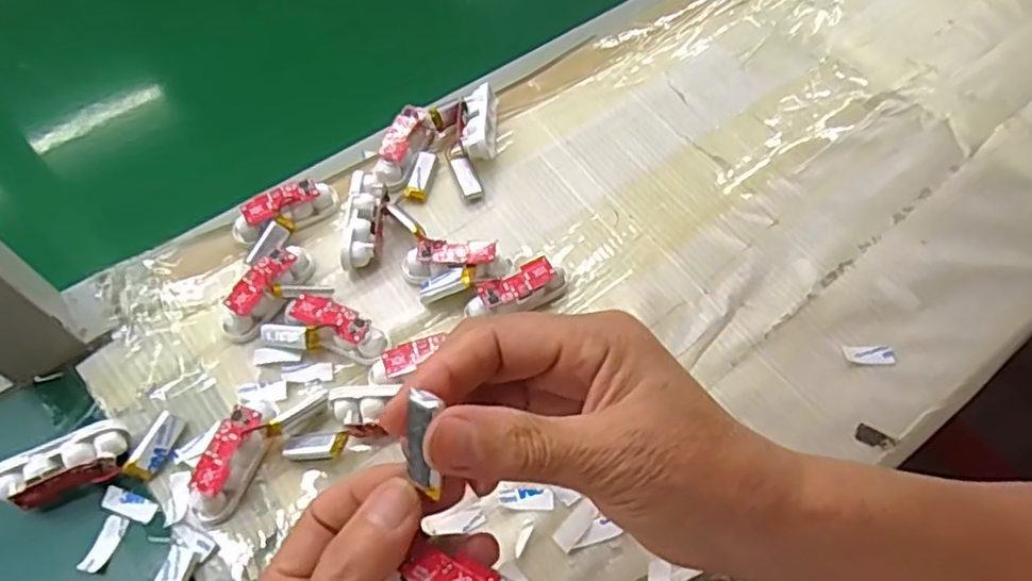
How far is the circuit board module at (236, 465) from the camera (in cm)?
34.5
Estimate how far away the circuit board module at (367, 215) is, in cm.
41.2
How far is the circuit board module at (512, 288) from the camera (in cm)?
39.3
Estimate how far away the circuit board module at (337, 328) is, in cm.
37.9
